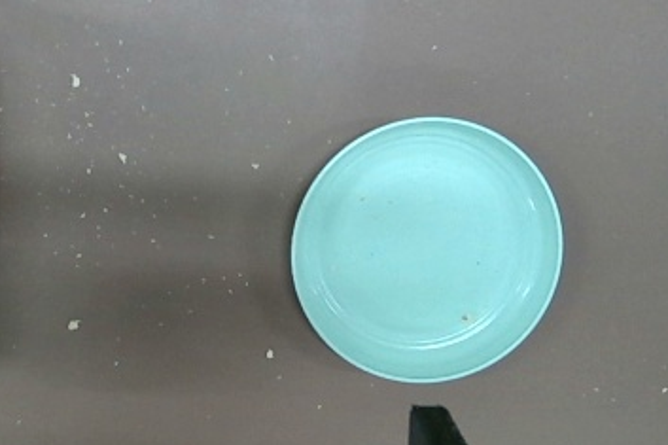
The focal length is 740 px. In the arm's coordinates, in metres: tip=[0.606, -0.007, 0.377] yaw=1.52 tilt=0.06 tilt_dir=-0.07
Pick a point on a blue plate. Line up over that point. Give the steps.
Blue plate: at (426, 230)
Going straight down, the gripper lands at: (228, 153)
Gap right in the picture: about 0.148 m
Gap up in the picture: about -0.060 m
Picture right, in the arm's axes = (cos(yaw), sin(yaw)) = (cos(1.52), sin(1.52)) = (0.051, 0.999)
Picture up, in the arm's axes = (-sin(yaw), cos(yaw)) = (-0.999, 0.051)
Move = gap right * picture right + gap up * picture up = 0.148 * (0.051, 0.999) + (-0.060) * (-0.999, 0.051) = (0.067, 0.145) m
Goal = tip + move = (0.606, -0.007) + (0.067, 0.145) = (0.673, 0.138) m
Distance to move = sqrt(0.067^2 + 0.145^2) = 0.160 m
Already lined up (within 0.02 m)? 0.160 >= 0.02, so no
